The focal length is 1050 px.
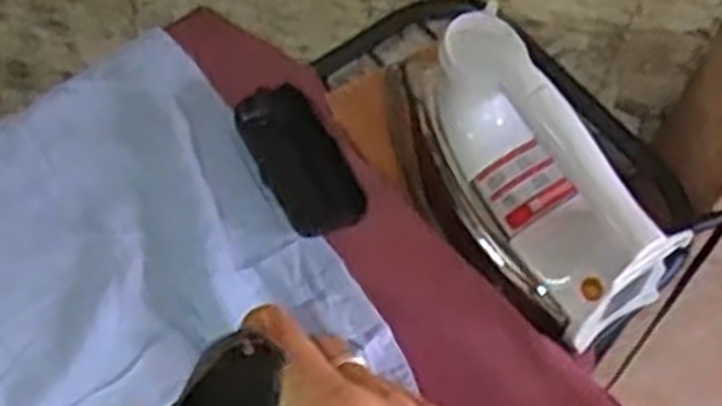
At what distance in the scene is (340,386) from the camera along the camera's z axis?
0.333 metres

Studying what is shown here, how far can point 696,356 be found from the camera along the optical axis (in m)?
0.917

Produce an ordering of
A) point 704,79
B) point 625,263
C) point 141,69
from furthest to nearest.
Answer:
1. point 704,79
2. point 141,69
3. point 625,263

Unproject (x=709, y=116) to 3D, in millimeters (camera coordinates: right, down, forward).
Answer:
(256, -63, 791)

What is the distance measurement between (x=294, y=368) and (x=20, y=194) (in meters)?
0.381

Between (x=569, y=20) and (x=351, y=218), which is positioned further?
(x=569, y=20)

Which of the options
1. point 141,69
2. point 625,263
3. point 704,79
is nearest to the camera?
point 625,263

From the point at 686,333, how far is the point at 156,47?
48.4 cm

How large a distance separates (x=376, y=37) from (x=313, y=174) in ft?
0.782

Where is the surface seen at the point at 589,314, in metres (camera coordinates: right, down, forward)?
(0.144, 0.071, 0.668)

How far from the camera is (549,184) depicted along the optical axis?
0.696 m

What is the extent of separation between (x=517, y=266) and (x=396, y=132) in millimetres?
134

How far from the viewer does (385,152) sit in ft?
2.486

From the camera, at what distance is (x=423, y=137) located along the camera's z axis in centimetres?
73.6

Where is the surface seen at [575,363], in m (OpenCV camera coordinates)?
(0.137, 0.103, 0.677)

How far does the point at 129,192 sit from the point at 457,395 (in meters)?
0.243

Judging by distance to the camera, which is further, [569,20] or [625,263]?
[569,20]

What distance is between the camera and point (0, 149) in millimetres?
673

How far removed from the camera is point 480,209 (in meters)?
0.705

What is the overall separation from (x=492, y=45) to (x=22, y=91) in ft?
1.822

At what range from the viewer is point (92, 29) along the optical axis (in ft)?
3.128

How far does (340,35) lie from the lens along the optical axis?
91.0 cm
